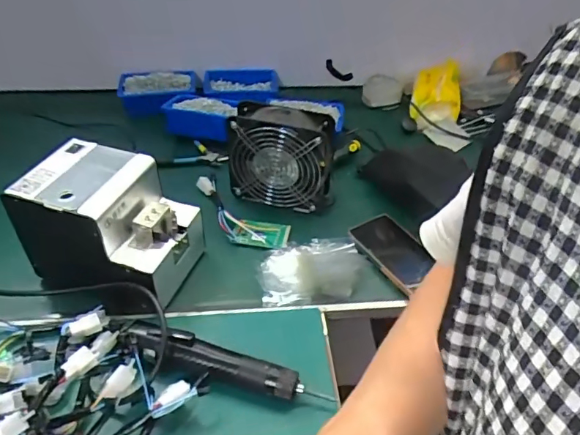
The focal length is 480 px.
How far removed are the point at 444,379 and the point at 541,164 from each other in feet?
0.45

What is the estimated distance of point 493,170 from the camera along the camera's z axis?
0.798 ft

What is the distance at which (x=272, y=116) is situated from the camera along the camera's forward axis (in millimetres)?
651

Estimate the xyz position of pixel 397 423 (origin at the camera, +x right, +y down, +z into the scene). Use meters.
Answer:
(0.054, 0.104, 0.241)

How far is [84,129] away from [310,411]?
0.70m

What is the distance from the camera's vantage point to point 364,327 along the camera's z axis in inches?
24.11

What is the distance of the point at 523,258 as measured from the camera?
23.1cm

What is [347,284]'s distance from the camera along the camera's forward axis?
616 mm

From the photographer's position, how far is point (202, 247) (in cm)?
66.4

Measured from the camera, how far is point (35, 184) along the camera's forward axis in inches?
21.34

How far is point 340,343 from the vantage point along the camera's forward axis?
0.61 m

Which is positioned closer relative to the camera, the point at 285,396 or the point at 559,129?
the point at 559,129

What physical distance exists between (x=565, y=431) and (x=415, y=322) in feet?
0.46

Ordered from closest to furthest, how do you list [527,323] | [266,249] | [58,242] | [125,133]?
[527,323], [58,242], [266,249], [125,133]

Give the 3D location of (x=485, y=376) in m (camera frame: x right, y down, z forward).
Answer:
(0.102, 0.084, 0.249)

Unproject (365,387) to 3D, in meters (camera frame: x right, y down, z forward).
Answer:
(0.045, 0.100, 0.279)

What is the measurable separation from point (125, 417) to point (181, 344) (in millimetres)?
89

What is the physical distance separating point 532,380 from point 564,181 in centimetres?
8.9

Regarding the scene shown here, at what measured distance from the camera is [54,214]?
1.754 ft

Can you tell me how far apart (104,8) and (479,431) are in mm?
930

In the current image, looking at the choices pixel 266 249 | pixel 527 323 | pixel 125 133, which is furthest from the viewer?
pixel 125 133

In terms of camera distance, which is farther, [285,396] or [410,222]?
[410,222]

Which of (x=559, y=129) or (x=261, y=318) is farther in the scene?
(x=261, y=318)
